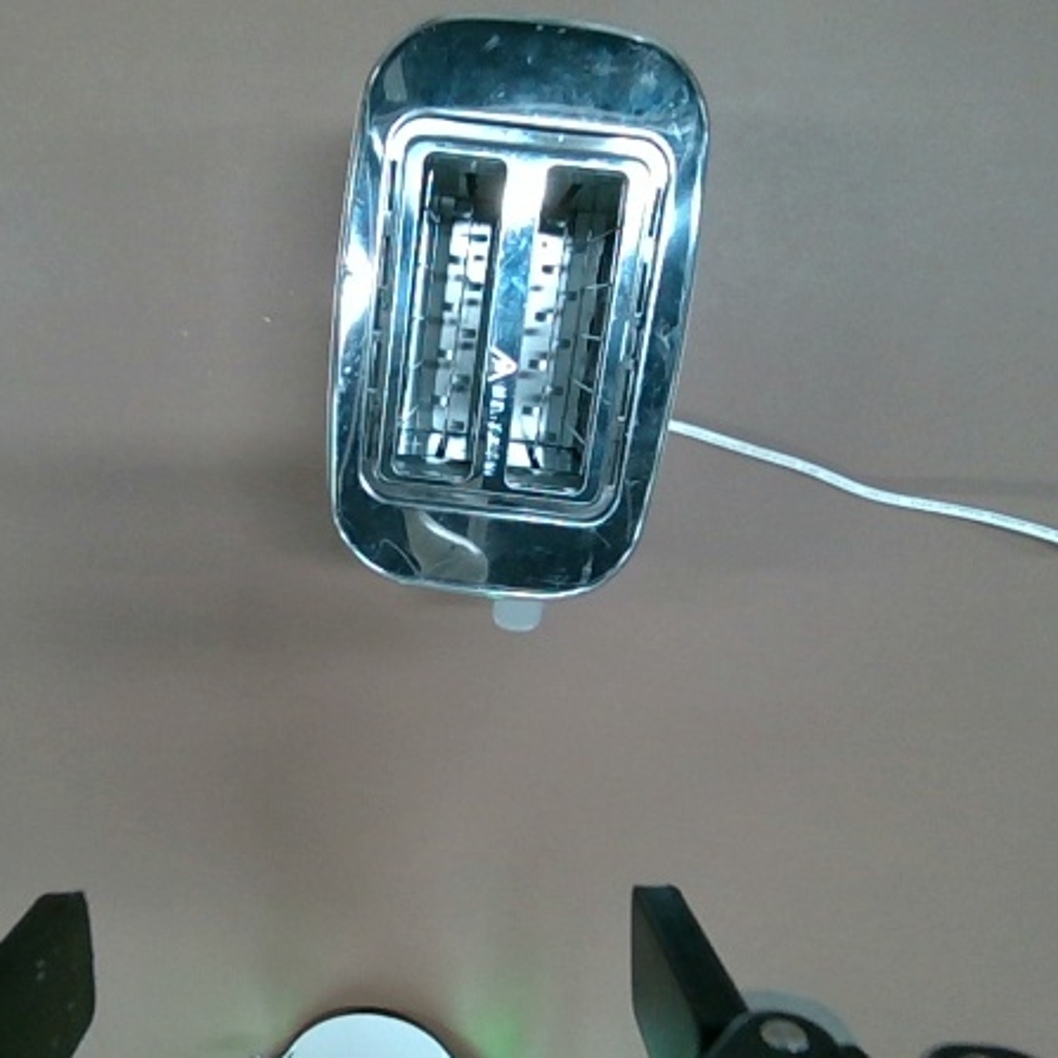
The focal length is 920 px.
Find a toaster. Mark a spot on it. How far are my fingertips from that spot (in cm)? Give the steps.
Where the fingertips would meet: pixel (361, 905), depth ≈ 16.4 cm
Toaster: pixel (517, 308), depth ≈ 40.3 cm
Forward = object depth − fingertip depth = 40.3 − 16.4 = 23.9 cm
Right of the fingertips ≈ 5.3 cm
Down from the fingertips ≈ -17.5 cm
Distance = √(forward² + right² + down²) = √(23.9² + 5.3² + (-17.5)²) = 30.1 cm
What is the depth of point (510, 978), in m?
0.701
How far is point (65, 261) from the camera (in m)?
0.580
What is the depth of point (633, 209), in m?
0.387
